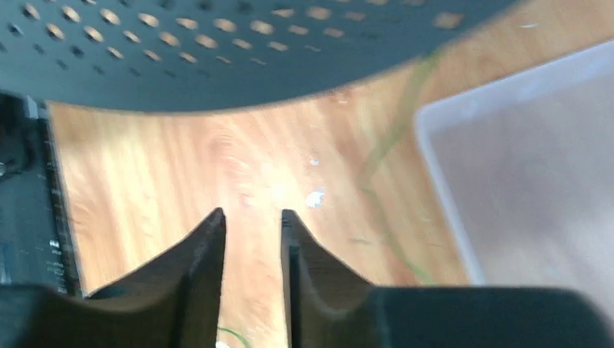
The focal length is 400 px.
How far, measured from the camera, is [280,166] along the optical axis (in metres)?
0.316

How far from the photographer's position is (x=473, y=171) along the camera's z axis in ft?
0.920

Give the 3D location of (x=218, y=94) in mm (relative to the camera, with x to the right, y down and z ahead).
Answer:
(-17, -15, 76)

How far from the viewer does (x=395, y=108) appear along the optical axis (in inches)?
11.80

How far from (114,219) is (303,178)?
0.179 metres

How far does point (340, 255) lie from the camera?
29.5 cm

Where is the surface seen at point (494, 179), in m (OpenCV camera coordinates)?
(0.123, 0.003, 0.277)

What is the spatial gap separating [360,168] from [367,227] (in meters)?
0.043

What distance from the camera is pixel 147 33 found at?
6.5 cm

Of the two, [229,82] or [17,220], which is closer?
[229,82]

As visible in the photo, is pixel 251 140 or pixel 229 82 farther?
pixel 251 140

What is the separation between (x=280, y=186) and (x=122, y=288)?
0.240m

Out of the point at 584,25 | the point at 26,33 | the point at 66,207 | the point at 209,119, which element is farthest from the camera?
the point at 66,207

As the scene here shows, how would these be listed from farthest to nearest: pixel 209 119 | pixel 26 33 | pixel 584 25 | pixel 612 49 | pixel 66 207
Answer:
1. pixel 66 207
2. pixel 209 119
3. pixel 584 25
4. pixel 612 49
5. pixel 26 33

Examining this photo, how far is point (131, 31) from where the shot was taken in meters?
0.065

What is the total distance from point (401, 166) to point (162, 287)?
9.37 inches

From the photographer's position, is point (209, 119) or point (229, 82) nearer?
point (229, 82)

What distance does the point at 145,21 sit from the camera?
64 mm

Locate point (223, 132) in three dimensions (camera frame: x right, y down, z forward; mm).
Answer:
(-71, -35, 332)

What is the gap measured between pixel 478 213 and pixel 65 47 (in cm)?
26.6

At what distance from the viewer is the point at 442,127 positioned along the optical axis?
289 millimetres

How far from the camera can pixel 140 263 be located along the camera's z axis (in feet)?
1.098

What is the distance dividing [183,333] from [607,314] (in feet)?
0.893
